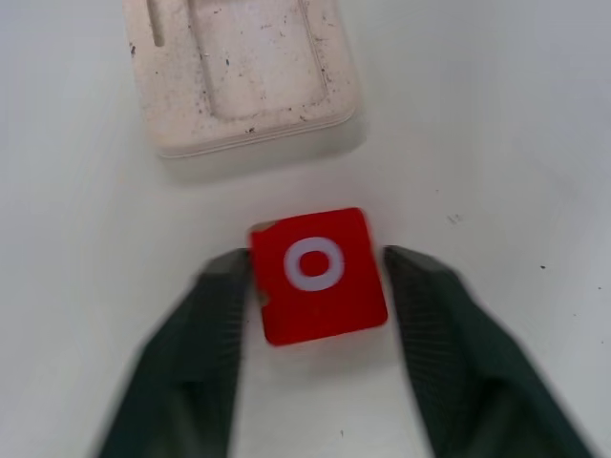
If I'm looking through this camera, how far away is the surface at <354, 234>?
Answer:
0.103 m
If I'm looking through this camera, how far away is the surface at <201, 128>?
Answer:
0.100 m
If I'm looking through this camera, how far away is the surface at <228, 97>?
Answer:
0.106 m
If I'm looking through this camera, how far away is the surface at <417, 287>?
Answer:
0.083 m
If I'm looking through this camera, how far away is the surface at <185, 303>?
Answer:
0.075 m
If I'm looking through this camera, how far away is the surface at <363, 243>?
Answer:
0.103 m
